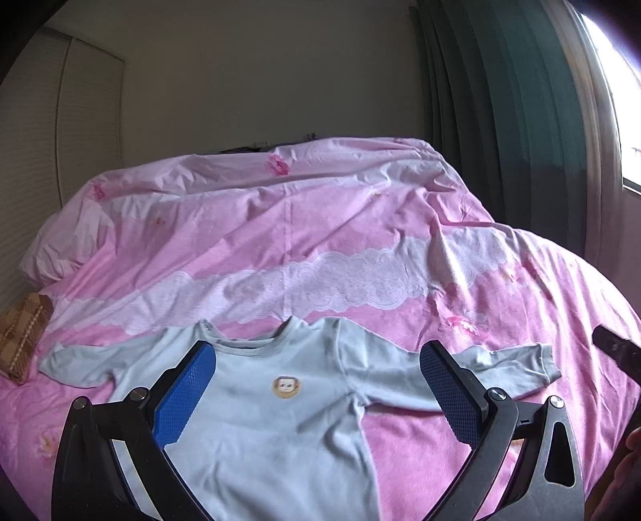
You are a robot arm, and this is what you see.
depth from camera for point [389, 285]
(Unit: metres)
roughly 0.401 metres
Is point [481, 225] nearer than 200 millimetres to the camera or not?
no
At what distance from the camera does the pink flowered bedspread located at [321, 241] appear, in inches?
roughly 19.2 inches
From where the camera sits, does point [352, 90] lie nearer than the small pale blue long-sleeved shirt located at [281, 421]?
no
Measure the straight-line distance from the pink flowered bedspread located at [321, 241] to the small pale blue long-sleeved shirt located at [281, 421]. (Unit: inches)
roughly 13.6 inches
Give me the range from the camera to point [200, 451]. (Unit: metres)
roughly 0.181 metres
